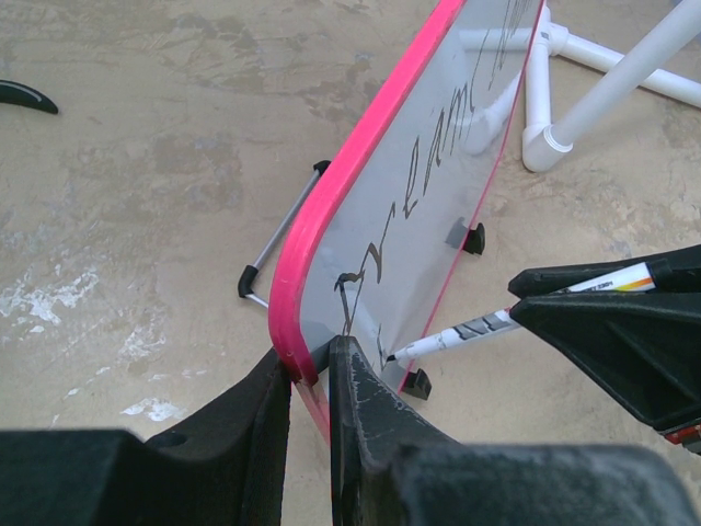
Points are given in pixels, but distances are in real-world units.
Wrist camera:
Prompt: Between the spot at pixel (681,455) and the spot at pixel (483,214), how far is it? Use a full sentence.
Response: The vector from the spot at pixel (483,214) to the spot at pixel (681,455) has a length of 28.1 cm.

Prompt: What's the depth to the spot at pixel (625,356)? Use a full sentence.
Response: The spot at pixel (625,356) is at a depth of 19.8 cm.

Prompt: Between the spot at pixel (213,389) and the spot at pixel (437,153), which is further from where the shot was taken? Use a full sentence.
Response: Between the spot at pixel (437,153) and the spot at pixel (213,389), the one lying at greater depth is the spot at pixel (213,389).

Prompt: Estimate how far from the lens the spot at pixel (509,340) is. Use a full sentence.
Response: Looking through the camera, the spot at pixel (509,340) is about 42.1 cm away.

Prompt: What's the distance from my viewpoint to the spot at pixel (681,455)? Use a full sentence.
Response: The picture puts the spot at pixel (681,455) at a depth of 42.1 cm.

